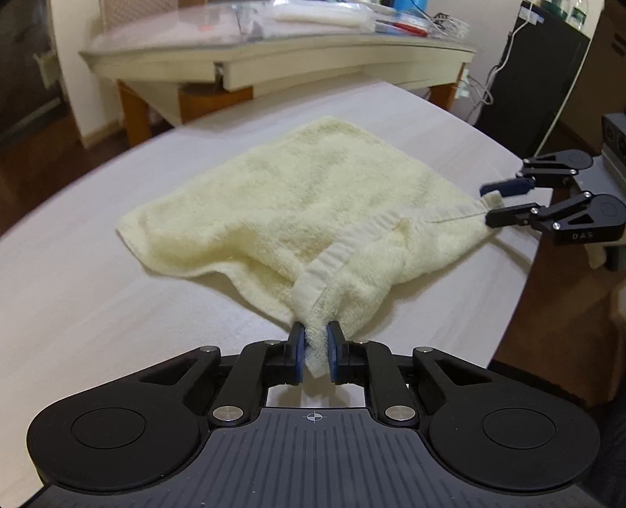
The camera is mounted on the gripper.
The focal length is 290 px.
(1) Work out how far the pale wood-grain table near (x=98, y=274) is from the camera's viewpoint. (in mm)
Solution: Roughly 178 mm.
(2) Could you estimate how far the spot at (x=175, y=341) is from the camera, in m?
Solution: Depth: 0.159 m.
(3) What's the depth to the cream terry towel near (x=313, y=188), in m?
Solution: The camera is 0.246 m from the cream terry towel near (x=313, y=188).
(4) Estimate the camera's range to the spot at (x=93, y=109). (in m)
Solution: The camera is 1.160 m from the spot at (x=93, y=109).
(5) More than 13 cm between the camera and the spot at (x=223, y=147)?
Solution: yes
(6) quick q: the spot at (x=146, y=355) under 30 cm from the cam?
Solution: yes
